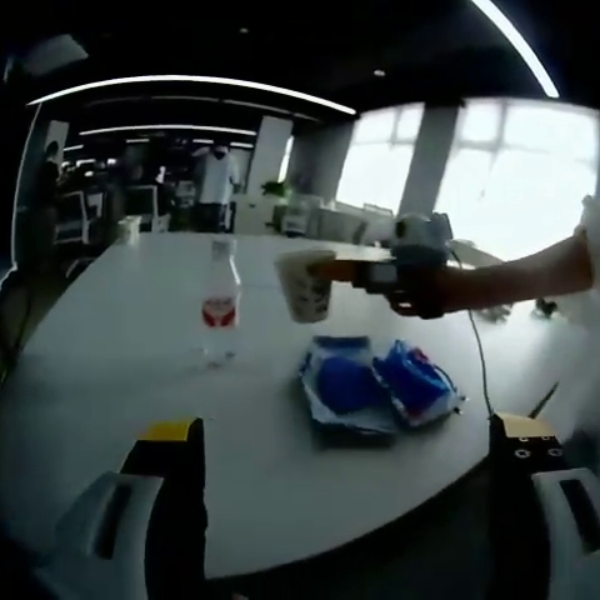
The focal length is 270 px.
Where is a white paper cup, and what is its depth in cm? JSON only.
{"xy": [305, 286], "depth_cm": 30.5}
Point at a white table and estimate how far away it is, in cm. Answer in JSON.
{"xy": [139, 375], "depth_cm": 27.8}
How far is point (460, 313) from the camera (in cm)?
80.3
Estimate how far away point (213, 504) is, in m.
0.172
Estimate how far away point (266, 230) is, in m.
3.240
